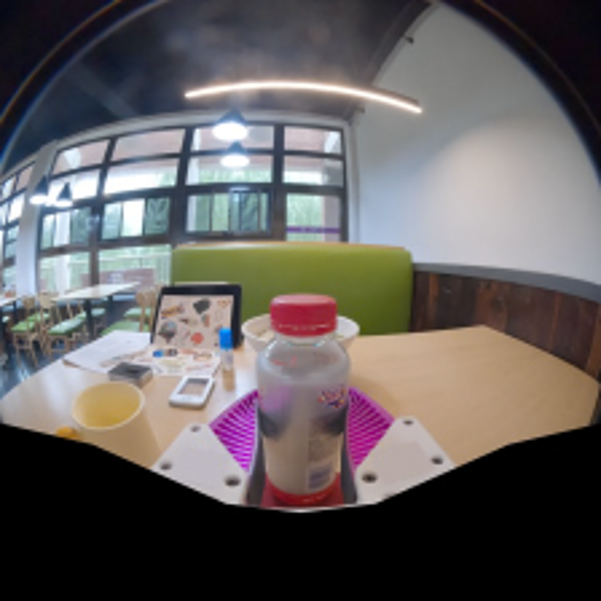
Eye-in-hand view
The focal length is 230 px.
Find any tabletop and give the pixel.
(457,376)

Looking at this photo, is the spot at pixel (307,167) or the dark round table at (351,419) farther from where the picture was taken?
I can't see the dark round table here.

